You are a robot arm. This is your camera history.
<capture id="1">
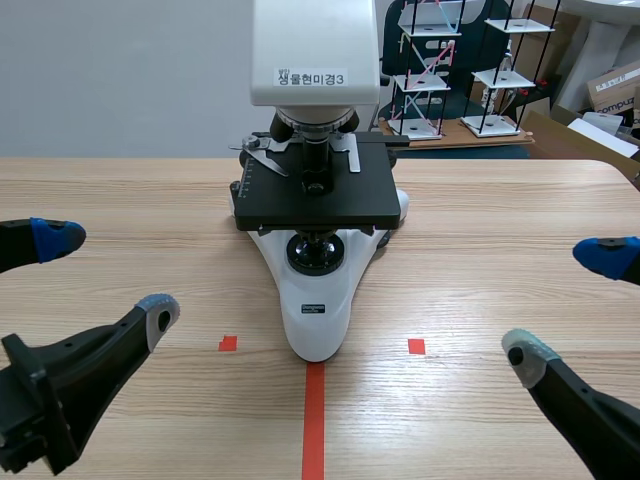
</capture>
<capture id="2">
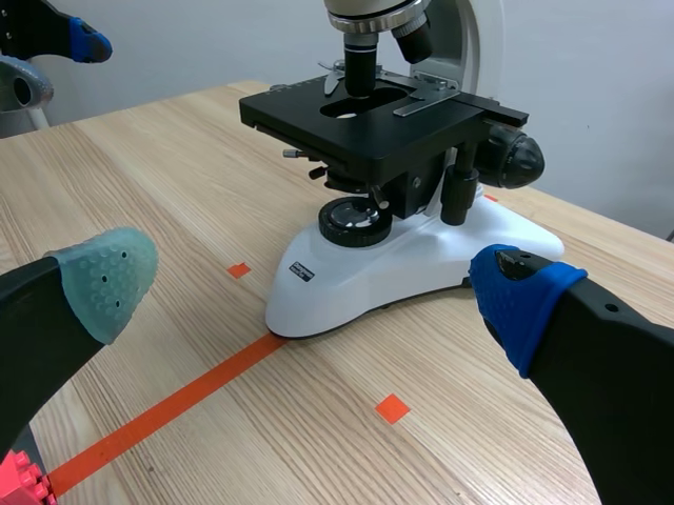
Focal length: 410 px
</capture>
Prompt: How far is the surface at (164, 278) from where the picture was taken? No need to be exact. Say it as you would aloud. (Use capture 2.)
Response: four hundred twenty-eight millimetres

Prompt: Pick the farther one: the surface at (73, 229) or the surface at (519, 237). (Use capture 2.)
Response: the surface at (73, 229)

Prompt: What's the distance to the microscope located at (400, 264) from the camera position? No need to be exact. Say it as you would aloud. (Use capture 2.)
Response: three hundred sixty-one millimetres

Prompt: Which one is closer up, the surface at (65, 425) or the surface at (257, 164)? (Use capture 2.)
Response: the surface at (65, 425)

